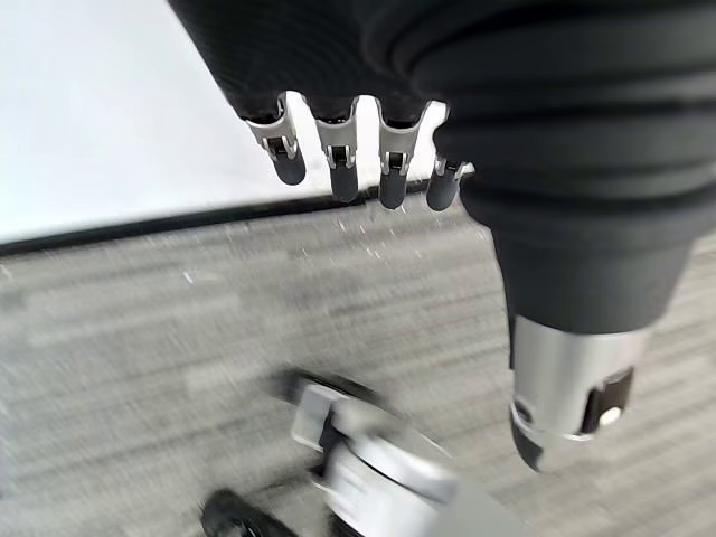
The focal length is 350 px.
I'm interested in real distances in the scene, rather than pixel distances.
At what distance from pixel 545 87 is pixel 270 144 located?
0.402 ft

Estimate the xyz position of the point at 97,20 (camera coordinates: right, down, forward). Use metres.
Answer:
(-0.199, -0.197, 0.258)

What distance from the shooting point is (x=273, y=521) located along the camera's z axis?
53.1 centimetres

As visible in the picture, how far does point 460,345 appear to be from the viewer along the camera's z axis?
0.642m

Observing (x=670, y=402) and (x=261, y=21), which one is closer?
(x=261, y=21)

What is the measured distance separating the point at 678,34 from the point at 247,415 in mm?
617

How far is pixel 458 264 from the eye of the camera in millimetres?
679

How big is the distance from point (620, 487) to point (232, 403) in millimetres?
697

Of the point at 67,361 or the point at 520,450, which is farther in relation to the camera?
the point at 67,361

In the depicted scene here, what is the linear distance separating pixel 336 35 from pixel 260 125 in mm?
76

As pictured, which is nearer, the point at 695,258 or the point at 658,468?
the point at 658,468

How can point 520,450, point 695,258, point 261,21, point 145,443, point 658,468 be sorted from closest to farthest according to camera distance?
point 261,21, point 520,450, point 145,443, point 658,468, point 695,258

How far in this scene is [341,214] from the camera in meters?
0.667

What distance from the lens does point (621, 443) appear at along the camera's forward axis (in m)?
0.650

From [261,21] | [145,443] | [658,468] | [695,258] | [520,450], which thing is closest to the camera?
[261,21]

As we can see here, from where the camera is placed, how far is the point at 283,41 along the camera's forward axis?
0.215ft

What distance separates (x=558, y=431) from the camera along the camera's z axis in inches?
2.77

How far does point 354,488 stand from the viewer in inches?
10.43

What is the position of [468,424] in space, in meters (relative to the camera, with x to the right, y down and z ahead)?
(0.177, 0.240, 0.610)

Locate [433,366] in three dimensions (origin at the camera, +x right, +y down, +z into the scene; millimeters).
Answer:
(120, 142, 625)

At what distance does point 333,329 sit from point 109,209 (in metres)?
0.387

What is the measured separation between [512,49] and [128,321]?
2.187 feet

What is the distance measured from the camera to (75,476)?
0.508m
